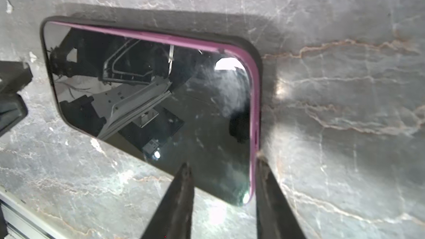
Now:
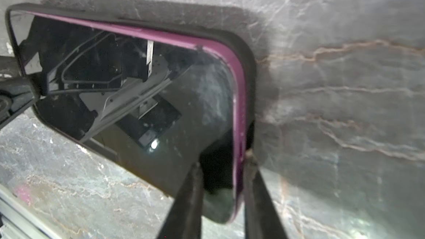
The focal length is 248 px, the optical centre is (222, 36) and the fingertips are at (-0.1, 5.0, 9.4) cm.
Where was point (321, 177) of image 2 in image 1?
[309, 155]
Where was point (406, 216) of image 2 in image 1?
[377, 182]
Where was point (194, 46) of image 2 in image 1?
[217, 50]
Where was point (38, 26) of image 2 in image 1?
[72, 36]
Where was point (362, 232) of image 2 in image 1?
[344, 201]
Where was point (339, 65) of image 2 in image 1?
[319, 60]
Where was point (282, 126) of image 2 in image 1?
[277, 113]
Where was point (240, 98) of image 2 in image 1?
[255, 91]
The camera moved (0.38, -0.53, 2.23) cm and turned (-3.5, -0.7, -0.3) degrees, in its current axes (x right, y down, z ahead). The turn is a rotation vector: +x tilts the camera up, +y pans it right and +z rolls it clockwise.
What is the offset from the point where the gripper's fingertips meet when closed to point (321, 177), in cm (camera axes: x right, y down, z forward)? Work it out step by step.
Same point in image 1: (309, 155)
Lens distortion: small
Corrected for the turn = (309, 155) rotated by (3.5, 0.7, 0.3) degrees = (309, 138)
Disparity in y = 138 − 177 = -39 px
Pixels from centre = 138 − 36 = 102 px
Depth = (focal length × move down − pixels from centre × move ahead) ÷ disparity = (248 × (-0.53) − 102 × 2.23) ÷ (-39) = (-131.44 − 227.46) ÷ (-39) = -358.9 ÷ (-39) = 9.2 cm
Right of the camera ≈ 3.7 cm
Down from the camera ≈ 4.9 cm
Offset = (right, down, depth) − fingertips = (3.7, 4.9, 9.2) − (-0.1, 5.0, 9.4) = (3.8, -0.1, -0.2) cm
Between the fingers? maybe
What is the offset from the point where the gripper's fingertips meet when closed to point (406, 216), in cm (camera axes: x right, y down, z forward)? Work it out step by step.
Same point in image 1: (377, 182)
Lens distortion: small
Corrected for the turn = (377, 182) rotated by (3.5, 0.7, 0.3) degrees = (375, 164)
Disparity in y = 164 − 216 = -52 px
Pixels from centre = 164 − 36 = 128 px
Depth = (focal length × move down − pixels from centre × move ahead) ÷ disparity = (248 × (-0.53) − 128 × 2.23) ÷ (-52) = (-131.44 − 285.44) ÷ (-52) = -416.88 ÷ (-52) = 8.0 cm
Right of the camera ≈ 5.9 cm
Down from the camera ≈ 5.5 cm
Offset = (right, down, depth) − fingertips = (5.9, 5.5, 8.0) − (-0.1, 5.0, 9.4) = (6.0, 0.5, -1.4) cm
Between the fingers? no
